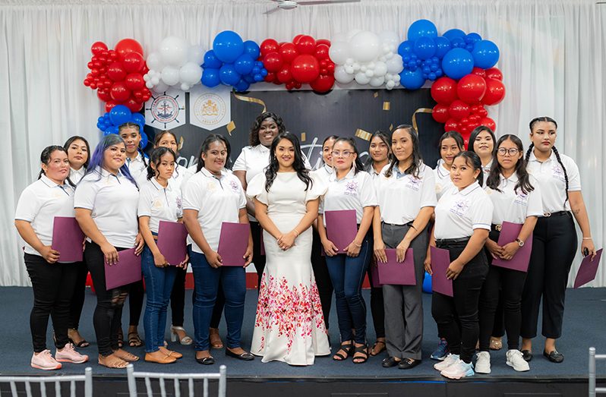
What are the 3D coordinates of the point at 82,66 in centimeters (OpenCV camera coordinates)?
(-230, -138, 625)

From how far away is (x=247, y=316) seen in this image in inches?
200

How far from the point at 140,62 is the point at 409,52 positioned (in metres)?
2.56

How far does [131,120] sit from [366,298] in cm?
286

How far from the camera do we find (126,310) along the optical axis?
5.27 m

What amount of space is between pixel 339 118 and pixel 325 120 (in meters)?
0.15

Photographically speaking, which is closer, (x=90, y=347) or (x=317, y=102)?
(x=90, y=347)

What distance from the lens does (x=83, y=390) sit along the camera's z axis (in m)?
3.40

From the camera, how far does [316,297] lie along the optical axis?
12.7 ft

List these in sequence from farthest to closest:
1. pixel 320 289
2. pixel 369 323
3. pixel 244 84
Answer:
pixel 244 84 > pixel 369 323 > pixel 320 289

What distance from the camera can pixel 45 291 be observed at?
370 cm

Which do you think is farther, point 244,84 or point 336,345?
point 244,84

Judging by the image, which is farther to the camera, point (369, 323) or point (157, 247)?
point (369, 323)

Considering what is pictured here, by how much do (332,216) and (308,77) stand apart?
7.56ft

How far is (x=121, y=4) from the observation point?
620 centimetres

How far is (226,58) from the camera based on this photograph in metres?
5.64

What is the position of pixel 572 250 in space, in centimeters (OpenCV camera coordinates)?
(164, 32, 367)

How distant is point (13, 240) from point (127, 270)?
332cm

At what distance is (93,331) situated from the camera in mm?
4598

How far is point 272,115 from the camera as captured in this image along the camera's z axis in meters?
4.21

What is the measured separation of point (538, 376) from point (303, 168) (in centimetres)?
183

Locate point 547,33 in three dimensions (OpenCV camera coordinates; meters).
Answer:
(2.47, -1.67, 6.06)

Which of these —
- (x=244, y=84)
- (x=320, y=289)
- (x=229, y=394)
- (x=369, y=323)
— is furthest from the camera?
(x=244, y=84)
